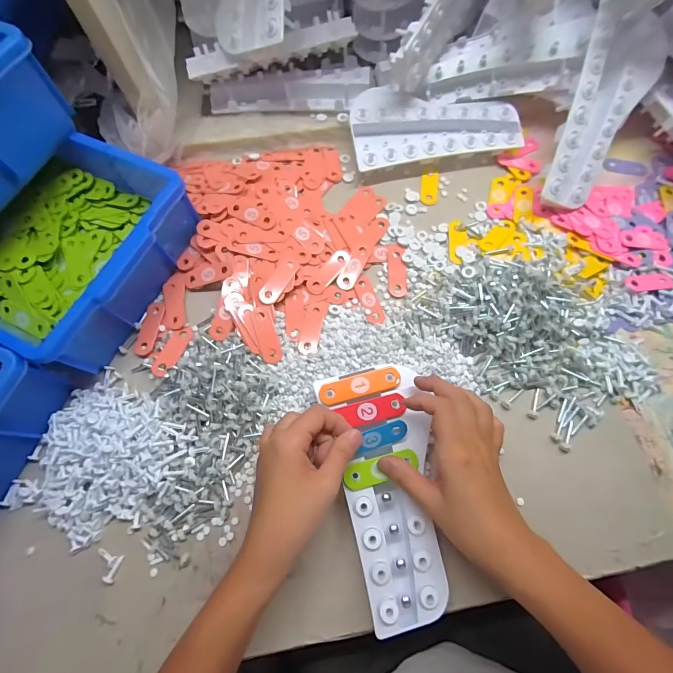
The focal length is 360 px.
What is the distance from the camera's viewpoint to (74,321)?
0.345 meters

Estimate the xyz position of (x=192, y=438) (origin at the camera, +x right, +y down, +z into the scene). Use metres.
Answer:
(-0.155, 0.109, 0.382)

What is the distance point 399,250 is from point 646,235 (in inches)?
12.22

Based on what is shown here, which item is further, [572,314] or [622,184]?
[622,184]

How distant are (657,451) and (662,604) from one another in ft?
1.448

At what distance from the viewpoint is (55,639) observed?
333mm

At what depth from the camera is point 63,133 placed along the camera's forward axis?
0.416 meters

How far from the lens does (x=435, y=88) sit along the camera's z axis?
0.491 metres

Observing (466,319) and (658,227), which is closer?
(466,319)

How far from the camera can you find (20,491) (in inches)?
14.74

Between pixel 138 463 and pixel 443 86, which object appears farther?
pixel 443 86

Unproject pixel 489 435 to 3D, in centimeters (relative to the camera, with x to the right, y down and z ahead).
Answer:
(13.9, 9.0, 32.2)

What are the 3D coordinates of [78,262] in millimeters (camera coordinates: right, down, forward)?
(-321, -92, 442)

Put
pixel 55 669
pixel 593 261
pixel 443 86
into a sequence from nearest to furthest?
1. pixel 55 669
2. pixel 593 261
3. pixel 443 86

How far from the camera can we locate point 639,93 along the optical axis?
0.441 metres

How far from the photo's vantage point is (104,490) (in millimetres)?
363

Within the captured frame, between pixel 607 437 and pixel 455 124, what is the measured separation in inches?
17.10

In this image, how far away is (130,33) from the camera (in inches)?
15.58

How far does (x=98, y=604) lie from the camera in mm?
340

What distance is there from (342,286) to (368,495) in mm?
240

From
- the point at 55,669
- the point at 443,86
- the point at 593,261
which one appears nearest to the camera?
the point at 55,669

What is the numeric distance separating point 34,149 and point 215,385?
330mm

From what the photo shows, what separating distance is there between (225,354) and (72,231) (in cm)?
26.6
